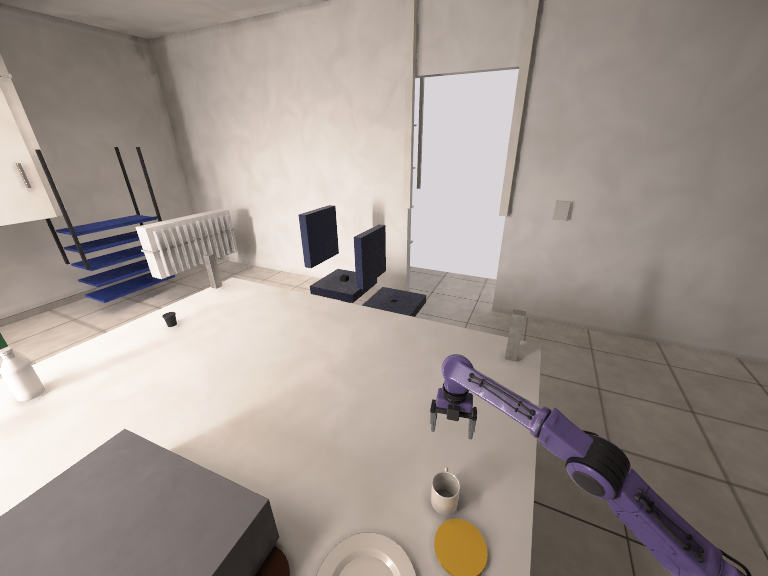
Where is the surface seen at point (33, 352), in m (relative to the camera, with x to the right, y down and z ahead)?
(-3.476, 0.640, 3.196)

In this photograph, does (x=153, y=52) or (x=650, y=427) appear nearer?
(x=650, y=427)

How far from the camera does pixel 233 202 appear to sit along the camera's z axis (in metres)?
4.99

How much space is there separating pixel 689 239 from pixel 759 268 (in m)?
0.55

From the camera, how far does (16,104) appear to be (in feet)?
9.60

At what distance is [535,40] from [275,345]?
322.1cm

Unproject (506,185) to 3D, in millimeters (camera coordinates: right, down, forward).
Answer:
(1211, -1013, 3184)

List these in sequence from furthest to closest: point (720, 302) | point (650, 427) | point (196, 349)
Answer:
point (720, 302), point (650, 427), point (196, 349)

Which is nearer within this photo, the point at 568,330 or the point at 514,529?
the point at 514,529

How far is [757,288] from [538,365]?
261.0 cm

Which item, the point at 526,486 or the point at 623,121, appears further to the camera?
the point at 623,121

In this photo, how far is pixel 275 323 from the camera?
2.12 meters

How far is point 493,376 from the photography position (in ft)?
5.34

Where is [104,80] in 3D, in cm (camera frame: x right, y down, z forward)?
(-357.6, -265.5, 412.2)

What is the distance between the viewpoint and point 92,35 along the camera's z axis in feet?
12.95

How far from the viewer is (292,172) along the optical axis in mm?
4309

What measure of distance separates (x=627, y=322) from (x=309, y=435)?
3.40m

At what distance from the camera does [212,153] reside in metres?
4.79

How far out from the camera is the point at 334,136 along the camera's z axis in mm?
3854

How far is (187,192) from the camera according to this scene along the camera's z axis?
5332 millimetres

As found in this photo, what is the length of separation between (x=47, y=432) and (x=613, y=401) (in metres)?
3.42

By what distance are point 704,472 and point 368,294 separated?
3.35 meters

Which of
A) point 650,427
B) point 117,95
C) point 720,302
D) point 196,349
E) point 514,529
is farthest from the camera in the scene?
point 117,95
